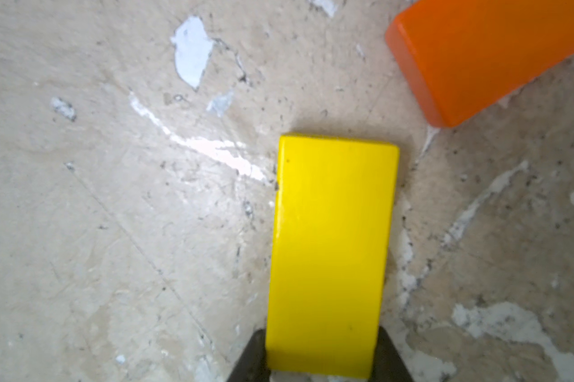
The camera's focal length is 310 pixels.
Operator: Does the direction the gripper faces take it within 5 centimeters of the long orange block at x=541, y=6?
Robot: no
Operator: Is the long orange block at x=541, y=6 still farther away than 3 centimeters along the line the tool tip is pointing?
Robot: no
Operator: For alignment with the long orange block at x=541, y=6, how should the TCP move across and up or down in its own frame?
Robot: 5 centimeters to the right, 9 centimeters up.
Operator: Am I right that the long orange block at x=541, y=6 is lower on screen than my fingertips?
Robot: No.
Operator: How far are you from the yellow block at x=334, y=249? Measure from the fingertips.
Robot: Roughly 3 centimeters.
